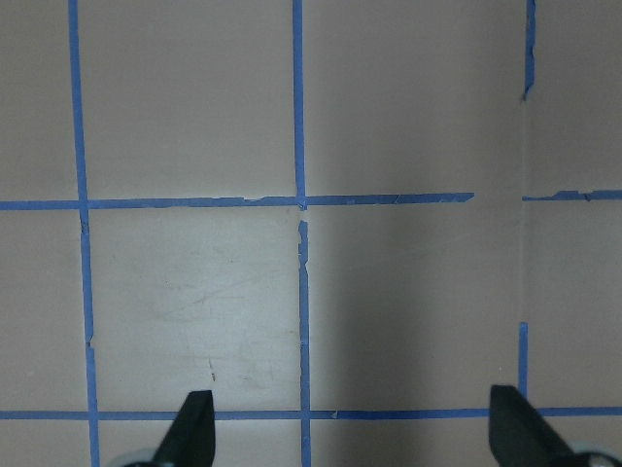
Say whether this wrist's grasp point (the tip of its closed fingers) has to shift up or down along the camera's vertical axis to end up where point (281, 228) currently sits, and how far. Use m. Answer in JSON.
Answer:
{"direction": "up", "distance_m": 0.065}

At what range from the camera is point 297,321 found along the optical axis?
50.0 centimetres

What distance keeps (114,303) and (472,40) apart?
481mm

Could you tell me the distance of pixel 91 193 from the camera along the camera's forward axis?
0.49 metres

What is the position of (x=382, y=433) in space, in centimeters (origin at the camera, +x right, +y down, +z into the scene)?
(7.7, 22.3, 50.7)

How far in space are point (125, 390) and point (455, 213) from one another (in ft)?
1.37

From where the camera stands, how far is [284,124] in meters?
0.48

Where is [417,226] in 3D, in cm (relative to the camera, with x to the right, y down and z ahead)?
(11.3, -1.0, 49.0)

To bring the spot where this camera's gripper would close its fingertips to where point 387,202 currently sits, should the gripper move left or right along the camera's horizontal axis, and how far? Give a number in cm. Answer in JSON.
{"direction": "right", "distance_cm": 6.7}

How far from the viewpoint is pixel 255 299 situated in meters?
0.50

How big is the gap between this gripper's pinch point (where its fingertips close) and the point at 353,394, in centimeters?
36.6

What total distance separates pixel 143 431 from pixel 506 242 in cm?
45.8

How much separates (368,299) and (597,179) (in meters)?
0.28

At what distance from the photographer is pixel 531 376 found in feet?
1.64

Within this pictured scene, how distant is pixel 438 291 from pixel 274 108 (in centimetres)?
26.7

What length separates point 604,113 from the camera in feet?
1.57

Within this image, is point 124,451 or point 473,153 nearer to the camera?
point 473,153

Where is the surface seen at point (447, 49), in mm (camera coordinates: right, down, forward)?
(141, -197, 476)

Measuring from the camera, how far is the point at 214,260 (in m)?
0.50

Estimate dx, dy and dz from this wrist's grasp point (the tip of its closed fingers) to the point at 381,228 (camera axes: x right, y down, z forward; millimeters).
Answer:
(61, -65, 330)

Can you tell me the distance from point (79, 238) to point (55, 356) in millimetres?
137

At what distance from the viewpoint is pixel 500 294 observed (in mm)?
494

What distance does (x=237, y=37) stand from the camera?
18.85 inches
